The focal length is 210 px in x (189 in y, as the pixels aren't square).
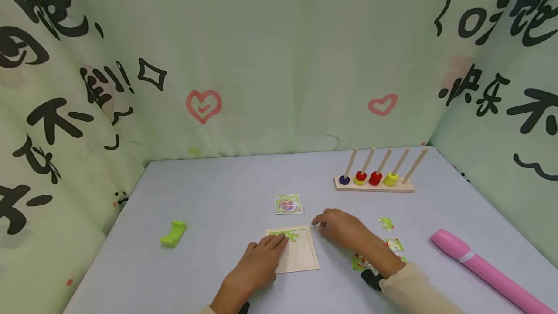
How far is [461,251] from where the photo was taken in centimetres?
44.2

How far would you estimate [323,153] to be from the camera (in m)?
0.739

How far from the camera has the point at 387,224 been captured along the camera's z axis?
523 millimetres

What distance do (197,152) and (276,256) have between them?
1.517 ft

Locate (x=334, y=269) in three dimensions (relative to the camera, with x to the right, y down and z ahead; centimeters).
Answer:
(13.3, 26.6, 45.0)

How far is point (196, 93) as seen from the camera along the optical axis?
0.586 m

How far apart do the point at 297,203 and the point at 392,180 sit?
0.277 m

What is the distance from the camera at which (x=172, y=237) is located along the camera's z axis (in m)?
0.491

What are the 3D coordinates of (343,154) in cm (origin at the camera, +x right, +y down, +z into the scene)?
(24.7, -0.8, 72.9)

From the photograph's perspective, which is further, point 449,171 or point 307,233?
point 449,171

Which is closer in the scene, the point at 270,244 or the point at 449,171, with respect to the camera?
the point at 270,244

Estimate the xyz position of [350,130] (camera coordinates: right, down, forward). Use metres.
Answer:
(0.255, -0.095, 0.687)

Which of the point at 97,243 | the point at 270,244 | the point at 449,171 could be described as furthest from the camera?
the point at 449,171

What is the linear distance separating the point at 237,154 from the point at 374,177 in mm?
442

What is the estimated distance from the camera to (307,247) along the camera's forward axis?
491 millimetres

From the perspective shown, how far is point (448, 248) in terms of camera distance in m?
0.454

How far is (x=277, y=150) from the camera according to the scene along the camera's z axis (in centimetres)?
73.9

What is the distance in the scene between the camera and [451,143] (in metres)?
0.662

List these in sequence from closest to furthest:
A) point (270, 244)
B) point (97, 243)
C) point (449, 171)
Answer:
point (270, 244) → point (97, 243) → point (449, 171)

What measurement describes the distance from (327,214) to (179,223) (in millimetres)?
358

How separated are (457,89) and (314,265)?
2.183ft

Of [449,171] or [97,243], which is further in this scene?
[449,171]

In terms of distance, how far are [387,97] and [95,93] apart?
0.783 m
